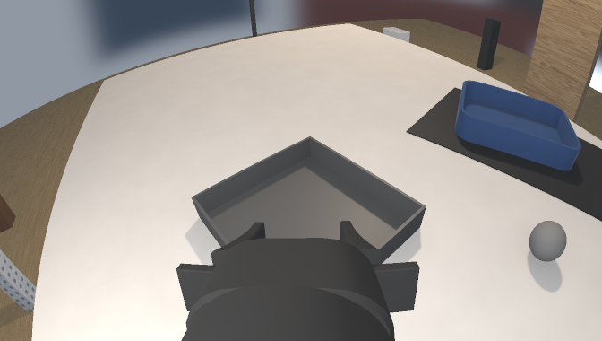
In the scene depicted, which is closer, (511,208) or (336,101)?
(511,208)

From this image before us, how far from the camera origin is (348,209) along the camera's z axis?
33.3 centimetres

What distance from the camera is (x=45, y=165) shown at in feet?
6.36

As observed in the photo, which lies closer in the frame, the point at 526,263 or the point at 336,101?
the point at 526,263

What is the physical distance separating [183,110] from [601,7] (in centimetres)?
240.1

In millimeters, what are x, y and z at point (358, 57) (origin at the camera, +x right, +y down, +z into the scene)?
(155, -312, 779)

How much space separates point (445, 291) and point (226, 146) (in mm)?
366

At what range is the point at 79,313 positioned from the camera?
0.779ft

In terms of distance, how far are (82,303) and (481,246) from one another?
1.453 ft

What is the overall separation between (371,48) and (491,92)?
1.435 ft

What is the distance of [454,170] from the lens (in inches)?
14.88

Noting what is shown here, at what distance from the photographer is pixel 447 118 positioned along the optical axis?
48.7 centimetres

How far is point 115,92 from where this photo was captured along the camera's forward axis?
2.477ft

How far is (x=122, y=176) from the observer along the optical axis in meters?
0.42

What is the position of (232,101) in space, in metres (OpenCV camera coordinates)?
(-0.141, -0.140, 0.593)

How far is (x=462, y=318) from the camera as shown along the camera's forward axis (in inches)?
8.52

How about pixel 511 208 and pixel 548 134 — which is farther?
pixel 548 134
